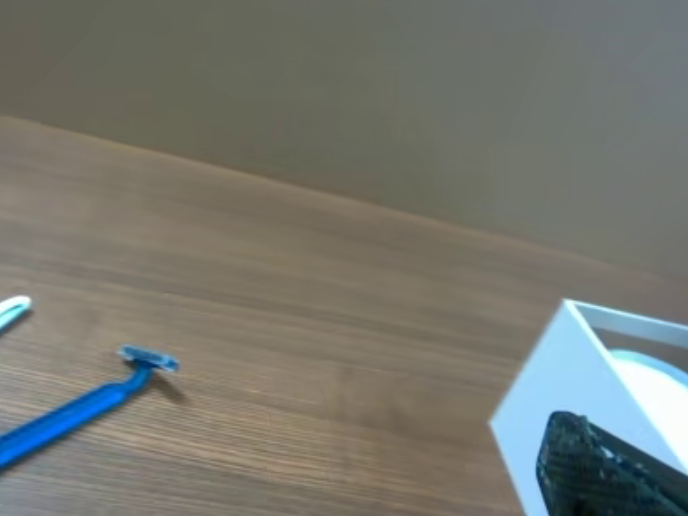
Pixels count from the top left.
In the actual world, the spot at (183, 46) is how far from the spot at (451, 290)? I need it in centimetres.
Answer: 34.8 cm.
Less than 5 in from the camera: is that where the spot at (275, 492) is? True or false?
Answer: False.
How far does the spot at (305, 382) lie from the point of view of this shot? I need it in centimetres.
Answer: 36.9 cm.
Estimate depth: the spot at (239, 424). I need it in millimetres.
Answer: 322 mm.
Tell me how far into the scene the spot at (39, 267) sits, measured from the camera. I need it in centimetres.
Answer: 37.7 cm.
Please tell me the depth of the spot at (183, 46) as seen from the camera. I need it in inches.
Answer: 21.4 in.
